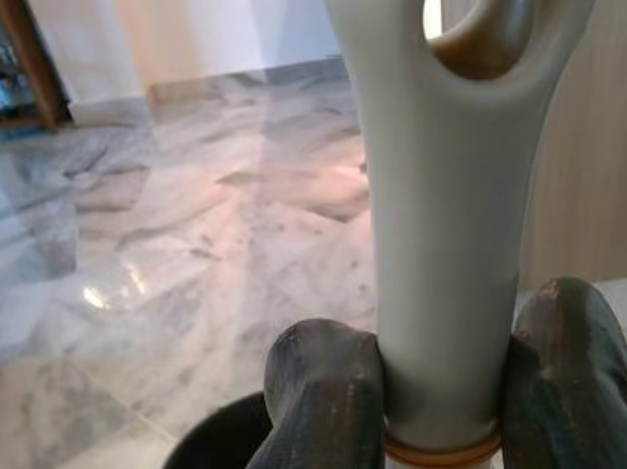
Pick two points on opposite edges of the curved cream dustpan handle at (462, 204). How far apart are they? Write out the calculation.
Actual span ≈ 6.1 cm
Edge pixels: (462, 23), (462, 447)
Span in pixels = 447 - 23 = 424 px
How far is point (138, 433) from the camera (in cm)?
114.0
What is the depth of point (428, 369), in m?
0.089
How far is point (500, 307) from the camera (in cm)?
8.5
